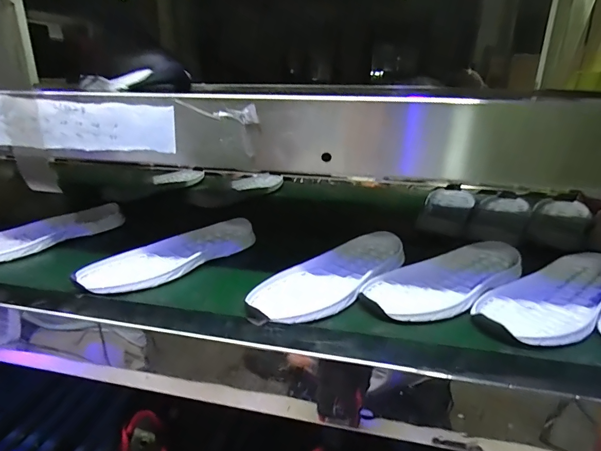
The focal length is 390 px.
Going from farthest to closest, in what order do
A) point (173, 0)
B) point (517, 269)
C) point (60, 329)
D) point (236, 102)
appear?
point (173, 0) → point (60, 329) → point (517, 269) → point (236, 102)

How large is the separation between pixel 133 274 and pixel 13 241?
239 mm

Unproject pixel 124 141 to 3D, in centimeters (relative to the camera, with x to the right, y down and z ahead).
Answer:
(-21.5, -10.2, 46.6)

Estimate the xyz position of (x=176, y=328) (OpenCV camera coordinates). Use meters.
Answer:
(-0.133, 0.110, 0.410)

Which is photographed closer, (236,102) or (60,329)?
(236,102)

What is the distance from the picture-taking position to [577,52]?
898 mm

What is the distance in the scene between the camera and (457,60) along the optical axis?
1433 mm

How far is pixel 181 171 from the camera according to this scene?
3.377ft

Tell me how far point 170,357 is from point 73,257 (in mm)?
599

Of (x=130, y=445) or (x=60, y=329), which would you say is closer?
(x=130, y=445)

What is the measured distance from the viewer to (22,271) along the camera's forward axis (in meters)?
0.563

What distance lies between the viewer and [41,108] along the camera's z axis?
0.465 meters

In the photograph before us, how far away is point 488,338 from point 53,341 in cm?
102.4

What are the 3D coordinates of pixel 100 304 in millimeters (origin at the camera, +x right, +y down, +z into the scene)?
(-233, 91, 444)

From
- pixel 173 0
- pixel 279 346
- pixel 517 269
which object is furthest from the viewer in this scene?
pixel 173 0

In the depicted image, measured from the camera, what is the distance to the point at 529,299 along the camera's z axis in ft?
1.608

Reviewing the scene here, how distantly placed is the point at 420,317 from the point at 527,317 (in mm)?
129

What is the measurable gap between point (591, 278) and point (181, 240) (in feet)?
1.948

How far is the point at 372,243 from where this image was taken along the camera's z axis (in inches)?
24.41

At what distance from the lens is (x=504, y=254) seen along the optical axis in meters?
0.594

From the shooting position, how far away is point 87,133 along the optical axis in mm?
472

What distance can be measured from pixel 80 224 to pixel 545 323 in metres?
0.711
